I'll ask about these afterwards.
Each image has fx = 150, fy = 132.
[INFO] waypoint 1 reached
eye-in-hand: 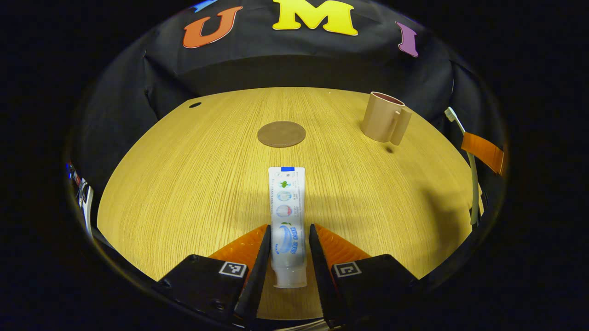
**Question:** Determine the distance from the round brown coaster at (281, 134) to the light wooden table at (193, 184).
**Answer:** I'd say 18.0 centimeters.

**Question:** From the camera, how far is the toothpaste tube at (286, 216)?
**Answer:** 13.1 centimeters from the camera.

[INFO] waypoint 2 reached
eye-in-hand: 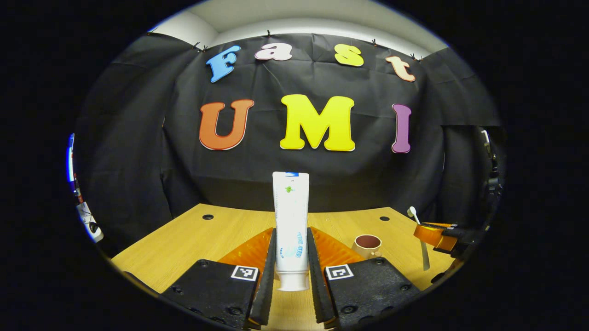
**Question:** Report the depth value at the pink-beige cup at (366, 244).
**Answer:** Looks like 29.7 centimeters.

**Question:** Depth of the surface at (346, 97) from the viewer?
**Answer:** It's about 59.5 centimeters away.

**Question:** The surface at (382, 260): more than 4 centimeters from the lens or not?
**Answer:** Yep

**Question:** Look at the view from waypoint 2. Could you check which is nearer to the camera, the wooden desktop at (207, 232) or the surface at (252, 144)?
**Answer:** The closer one is the wooden desktop at (207, 232).

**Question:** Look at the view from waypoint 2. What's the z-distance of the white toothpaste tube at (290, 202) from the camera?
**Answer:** Roughly 12.3 centimeters.

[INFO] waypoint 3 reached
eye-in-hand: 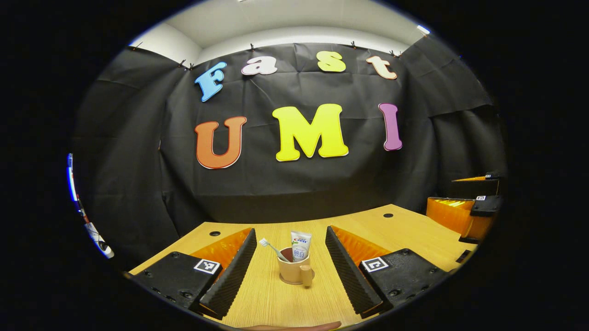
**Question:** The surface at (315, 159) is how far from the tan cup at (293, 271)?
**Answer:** About 52.0 centimeters.

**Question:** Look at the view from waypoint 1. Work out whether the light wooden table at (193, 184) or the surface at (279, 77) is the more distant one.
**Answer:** the surface at (279, 77)

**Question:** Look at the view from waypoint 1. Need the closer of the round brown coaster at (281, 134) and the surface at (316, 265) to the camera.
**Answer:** The surface at (316, 265) is nearer.

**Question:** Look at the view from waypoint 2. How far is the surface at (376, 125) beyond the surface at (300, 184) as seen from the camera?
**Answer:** The gap is 47.9 centimeters.

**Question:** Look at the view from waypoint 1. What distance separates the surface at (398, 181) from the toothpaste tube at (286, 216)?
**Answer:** It comes to 18.5 centimeters.

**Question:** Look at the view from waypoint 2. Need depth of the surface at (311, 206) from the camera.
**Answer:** About 65.0 centimeters from the camera.

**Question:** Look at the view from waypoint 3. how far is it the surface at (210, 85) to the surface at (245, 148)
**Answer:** Estimated: 52.2 centimeters.

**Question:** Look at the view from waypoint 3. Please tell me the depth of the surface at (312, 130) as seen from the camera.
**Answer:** About 65.2 centimeters from the camera.

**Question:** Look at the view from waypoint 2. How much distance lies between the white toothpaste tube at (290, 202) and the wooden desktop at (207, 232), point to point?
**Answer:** About 47.0 centimeters.

